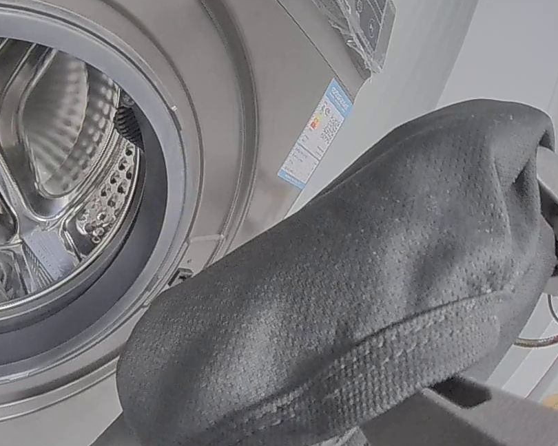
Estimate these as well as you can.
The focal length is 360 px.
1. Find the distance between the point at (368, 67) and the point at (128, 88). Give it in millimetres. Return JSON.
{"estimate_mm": 268}
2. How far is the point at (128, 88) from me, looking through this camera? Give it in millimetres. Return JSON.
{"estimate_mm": 192}
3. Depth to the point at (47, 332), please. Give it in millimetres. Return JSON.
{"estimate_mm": 297}
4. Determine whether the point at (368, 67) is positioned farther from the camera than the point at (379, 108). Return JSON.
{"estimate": false}
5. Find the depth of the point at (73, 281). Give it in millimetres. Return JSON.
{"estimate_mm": 333}
